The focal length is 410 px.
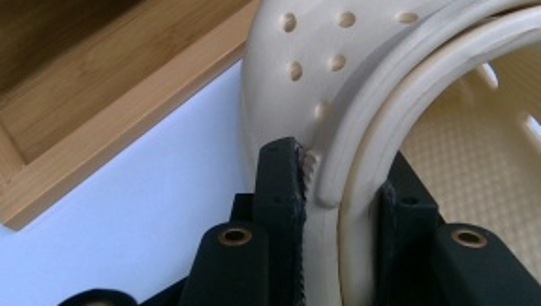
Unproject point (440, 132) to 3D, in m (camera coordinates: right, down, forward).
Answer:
(0.074, -0.009, 0.174)

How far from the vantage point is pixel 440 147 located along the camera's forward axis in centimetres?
17.3

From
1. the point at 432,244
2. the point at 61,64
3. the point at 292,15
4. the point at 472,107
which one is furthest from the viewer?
the point at 61,64

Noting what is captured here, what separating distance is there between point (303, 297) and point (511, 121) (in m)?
0.127

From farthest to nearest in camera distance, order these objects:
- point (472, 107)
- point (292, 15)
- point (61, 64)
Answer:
1. point (61, 64)
2. point (472, 107)
3. point (292, 15)

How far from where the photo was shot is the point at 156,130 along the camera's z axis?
203mm

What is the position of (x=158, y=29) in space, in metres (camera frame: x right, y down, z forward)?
(-0.062, -0.070, 0.230)

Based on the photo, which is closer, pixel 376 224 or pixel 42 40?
pixel 376 224

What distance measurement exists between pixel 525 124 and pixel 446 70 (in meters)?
0.104

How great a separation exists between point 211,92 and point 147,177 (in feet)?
0.172

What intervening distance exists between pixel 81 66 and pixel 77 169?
66 mm

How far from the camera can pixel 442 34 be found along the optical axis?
77 mm

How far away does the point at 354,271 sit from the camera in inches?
3.19

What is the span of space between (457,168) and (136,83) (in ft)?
0.527

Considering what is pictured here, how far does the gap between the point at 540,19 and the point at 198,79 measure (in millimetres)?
159

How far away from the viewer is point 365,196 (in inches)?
3.17

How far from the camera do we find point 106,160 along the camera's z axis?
198 mm

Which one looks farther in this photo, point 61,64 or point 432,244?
point 61,64

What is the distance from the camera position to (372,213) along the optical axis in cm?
8.1

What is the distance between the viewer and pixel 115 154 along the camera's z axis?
19.9 cm

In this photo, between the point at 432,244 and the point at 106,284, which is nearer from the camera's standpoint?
the point at 432,244

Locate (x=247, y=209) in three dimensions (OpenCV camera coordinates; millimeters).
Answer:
(-5, 12, 87)

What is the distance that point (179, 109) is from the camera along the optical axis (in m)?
0.207
